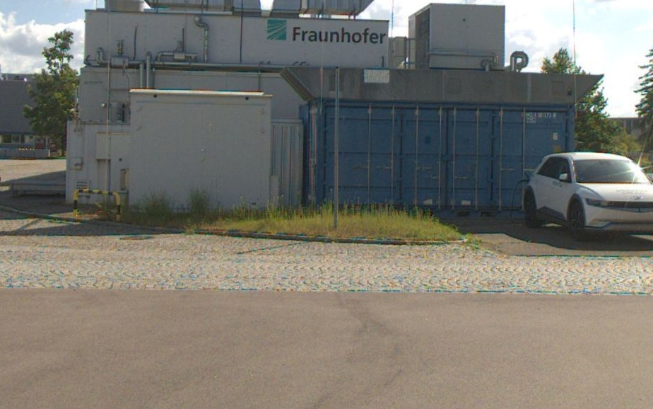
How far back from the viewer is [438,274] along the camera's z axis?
1516 centimetres

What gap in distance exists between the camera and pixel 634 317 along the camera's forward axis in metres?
11.4

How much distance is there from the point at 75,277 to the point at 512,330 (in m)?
6.05

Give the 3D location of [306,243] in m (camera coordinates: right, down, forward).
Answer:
(-0.37, 0.67, 20.83)

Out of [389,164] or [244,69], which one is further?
[244,69]

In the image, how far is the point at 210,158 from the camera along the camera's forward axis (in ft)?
82.5

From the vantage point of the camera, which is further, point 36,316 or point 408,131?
point 408,131

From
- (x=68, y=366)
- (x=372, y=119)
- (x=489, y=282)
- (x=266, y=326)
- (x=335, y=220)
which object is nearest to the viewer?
(x=68, y=366)

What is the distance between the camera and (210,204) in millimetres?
24989

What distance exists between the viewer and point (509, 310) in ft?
38.2

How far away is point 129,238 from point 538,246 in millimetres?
7542

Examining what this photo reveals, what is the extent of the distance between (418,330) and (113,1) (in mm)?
27411

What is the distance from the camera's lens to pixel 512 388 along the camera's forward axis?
7486 millimetres

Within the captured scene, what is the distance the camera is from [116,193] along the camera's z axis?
94.4 ft

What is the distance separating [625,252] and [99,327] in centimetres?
1229

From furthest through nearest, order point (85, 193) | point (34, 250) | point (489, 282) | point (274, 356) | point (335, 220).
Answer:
point (85, 193), point (335, 220), point (34, 250), point (489, 282), point (274, 356)

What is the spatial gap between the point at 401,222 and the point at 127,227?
5800 millimetres

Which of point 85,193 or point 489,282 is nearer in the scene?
point 489,282

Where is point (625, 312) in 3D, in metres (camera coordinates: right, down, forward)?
(3.06, 1.05, 11.78)

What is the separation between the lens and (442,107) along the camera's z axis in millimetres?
26336

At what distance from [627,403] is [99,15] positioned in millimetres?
26451

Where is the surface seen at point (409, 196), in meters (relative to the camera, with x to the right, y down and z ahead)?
(1.91, -0.18, 26.36)

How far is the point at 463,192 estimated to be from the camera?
87.0 feet
